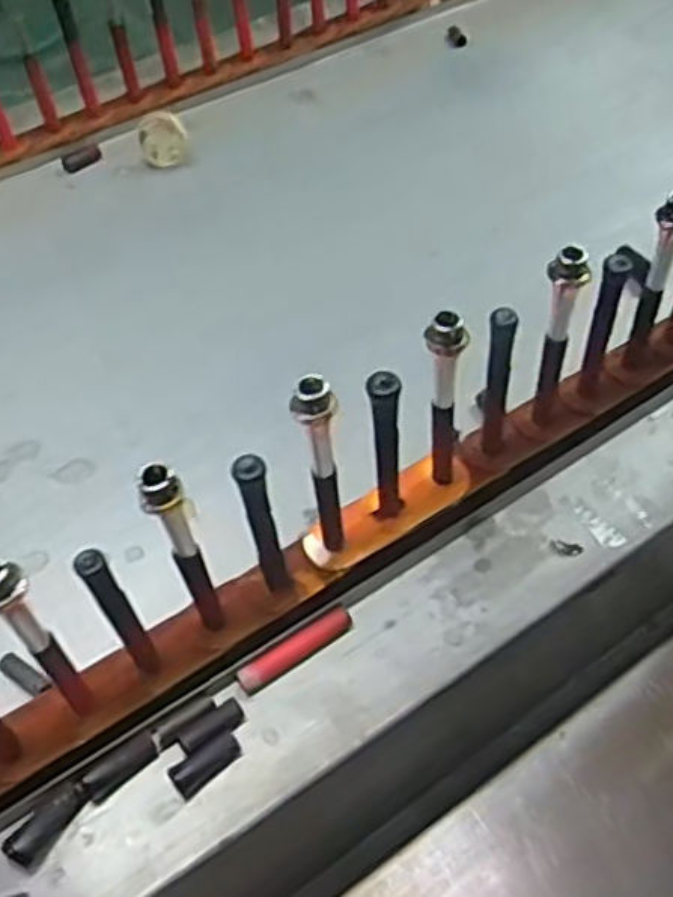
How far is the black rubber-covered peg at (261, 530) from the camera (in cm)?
59.5
